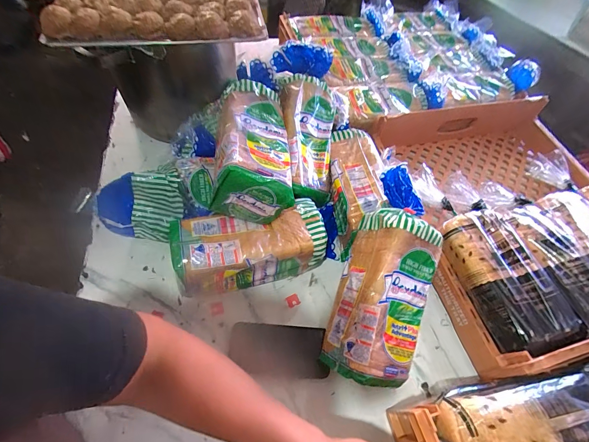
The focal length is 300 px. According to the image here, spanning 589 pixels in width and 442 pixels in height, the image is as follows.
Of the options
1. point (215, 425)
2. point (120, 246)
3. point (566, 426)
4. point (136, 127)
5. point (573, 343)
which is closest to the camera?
point (215, 425)

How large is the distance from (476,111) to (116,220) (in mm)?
890

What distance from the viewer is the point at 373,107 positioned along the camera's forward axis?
74.8 centimetres

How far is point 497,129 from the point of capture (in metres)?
0.860

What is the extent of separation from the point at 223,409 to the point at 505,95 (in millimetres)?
960

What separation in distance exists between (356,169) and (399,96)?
292 mm

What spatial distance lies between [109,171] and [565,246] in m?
0.974

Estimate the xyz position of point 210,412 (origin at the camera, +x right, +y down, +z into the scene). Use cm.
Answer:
(-8.1, 18.5, 29.3)

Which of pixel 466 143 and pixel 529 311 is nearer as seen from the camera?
pixel 529 311

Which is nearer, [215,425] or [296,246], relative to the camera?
[215,425]

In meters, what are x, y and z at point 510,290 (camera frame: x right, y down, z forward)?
(0.347, 0.111, 0.488)

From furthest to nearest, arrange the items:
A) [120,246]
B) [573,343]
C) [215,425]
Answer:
1. [120,246]
2. [573,343]
3. [215,425]

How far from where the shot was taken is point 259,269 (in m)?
0.531

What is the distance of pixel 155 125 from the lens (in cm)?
74.8

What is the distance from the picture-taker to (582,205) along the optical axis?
2.037ft

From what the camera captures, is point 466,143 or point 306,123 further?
point 466,143

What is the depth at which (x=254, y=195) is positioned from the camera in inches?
19.38

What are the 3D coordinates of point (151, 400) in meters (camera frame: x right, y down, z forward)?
(-0.137, 0.171, 0.290)

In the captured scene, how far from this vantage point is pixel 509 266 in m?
0.515

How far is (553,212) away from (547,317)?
243mm

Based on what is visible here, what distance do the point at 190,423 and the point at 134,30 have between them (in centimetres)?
55.4

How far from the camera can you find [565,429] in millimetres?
371

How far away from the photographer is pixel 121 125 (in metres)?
0.832
